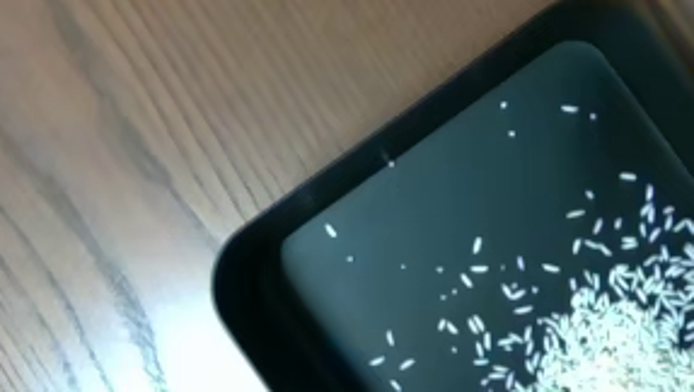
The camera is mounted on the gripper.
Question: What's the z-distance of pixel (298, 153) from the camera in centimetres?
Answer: Approx. 33.1 cm

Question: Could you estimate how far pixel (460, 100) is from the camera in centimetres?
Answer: Approx. 31.8 cm

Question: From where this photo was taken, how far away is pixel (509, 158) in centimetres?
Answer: Approx. 31.6 cm

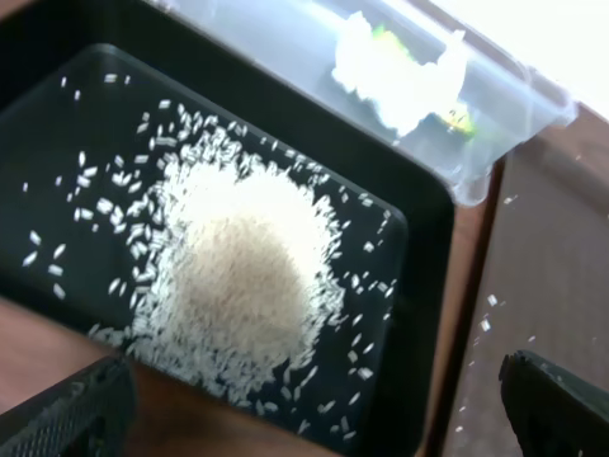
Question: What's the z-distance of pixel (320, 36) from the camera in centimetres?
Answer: Approx. 29.6 cm

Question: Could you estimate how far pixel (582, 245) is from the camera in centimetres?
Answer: Approx. 37.4 cm

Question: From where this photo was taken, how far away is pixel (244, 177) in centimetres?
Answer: Approx. 26.6 cm

